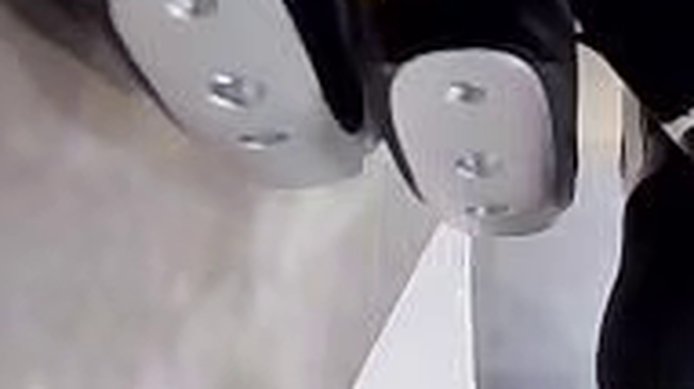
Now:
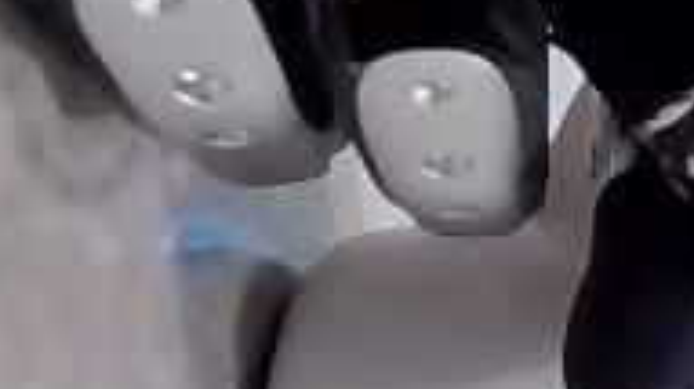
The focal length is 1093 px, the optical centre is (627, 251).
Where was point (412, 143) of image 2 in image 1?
moved
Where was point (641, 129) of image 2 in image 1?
on the gripper
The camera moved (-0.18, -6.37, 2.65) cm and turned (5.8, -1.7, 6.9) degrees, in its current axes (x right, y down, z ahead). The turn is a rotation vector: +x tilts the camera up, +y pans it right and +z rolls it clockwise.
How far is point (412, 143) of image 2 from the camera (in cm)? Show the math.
Same point in image 1: it moved, so can't triangulate
Depth by eye ~ 9.9 cm
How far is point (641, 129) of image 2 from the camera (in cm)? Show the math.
Same point in image 1: it moves with the camera, so can't triangulate
Depth by eye ~ 9.1 cm
